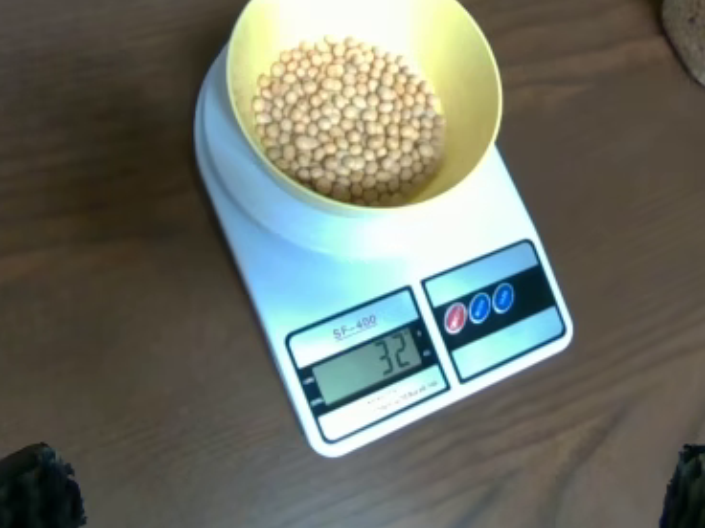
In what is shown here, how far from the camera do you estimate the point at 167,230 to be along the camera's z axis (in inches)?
12.31

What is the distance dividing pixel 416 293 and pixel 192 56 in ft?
0.58

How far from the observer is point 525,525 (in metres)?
0.31

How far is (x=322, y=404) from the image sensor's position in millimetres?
288

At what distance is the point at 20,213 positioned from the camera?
30.2 cm

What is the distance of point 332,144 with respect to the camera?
0.29 m

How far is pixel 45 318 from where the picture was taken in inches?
11.48

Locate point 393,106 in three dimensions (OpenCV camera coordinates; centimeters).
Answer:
(2.0, -7.7, 30.3)

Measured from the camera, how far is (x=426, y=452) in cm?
30.9

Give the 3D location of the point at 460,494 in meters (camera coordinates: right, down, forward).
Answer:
(0.054, 0.115, 0.307)

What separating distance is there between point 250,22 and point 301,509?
219 mm

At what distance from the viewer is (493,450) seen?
1.036 ft

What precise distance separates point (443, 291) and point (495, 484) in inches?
4.02

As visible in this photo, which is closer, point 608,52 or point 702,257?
point 702,257

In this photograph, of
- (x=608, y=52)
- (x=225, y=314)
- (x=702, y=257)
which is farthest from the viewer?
(x=608, y=52)

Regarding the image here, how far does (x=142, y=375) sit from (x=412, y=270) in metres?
0.14

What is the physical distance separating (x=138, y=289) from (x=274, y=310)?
0.07 m

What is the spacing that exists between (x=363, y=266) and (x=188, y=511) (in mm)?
138

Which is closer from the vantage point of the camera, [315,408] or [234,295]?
[315,408]

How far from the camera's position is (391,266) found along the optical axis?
0.30 metres

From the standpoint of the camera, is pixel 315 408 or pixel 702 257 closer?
pixel 315 408

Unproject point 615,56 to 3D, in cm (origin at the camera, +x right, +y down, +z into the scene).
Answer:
(17.1, -13.5, 39.8)

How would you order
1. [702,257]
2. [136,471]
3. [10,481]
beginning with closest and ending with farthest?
1. [10,481]
2. [136,471]
3. [702,257]
